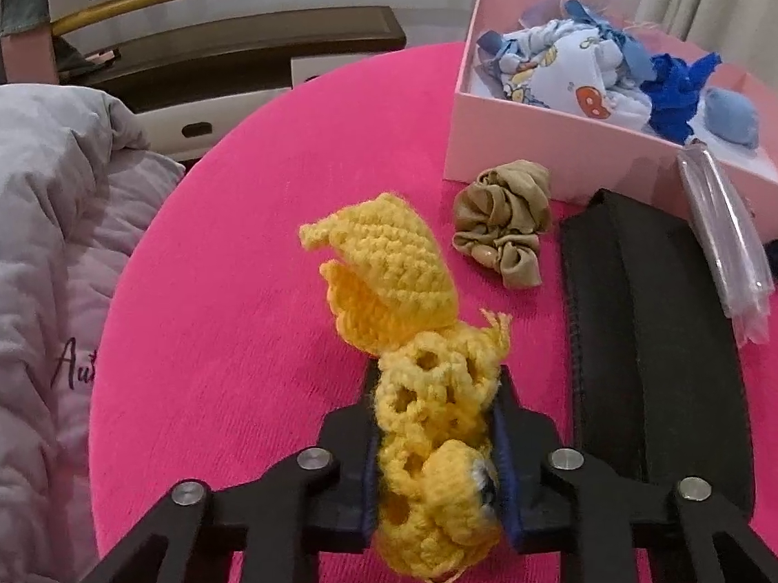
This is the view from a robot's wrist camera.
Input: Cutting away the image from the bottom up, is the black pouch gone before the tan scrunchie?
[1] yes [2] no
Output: 1
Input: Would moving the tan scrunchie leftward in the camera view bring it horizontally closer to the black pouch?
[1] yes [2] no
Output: 2
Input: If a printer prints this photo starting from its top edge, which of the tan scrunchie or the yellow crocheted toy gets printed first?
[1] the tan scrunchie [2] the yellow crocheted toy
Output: 1
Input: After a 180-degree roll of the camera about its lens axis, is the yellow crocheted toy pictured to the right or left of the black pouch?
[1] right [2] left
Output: 1
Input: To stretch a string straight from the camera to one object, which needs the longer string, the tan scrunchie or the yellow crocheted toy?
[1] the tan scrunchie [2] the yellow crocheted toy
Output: 1
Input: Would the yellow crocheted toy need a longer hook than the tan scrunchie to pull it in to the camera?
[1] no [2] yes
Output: 1
